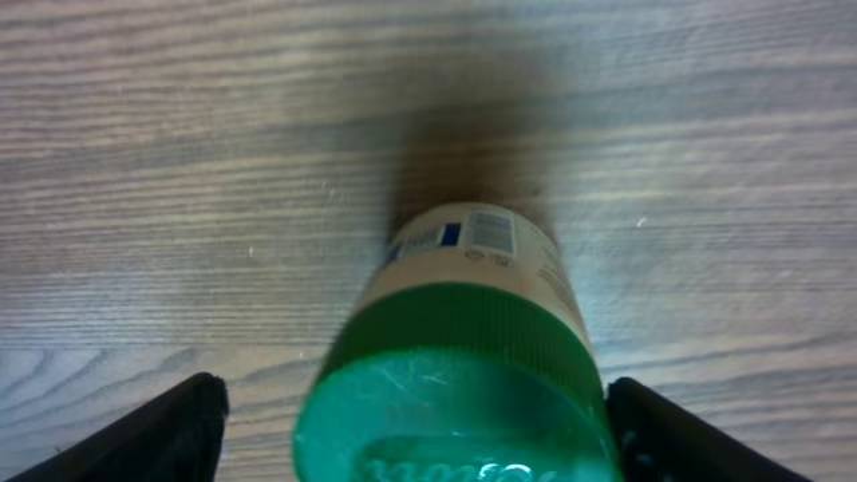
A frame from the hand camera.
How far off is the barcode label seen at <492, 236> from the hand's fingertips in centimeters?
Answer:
4.8
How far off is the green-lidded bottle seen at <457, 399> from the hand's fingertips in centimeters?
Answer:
2.1
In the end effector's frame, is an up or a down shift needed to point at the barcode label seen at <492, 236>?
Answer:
up
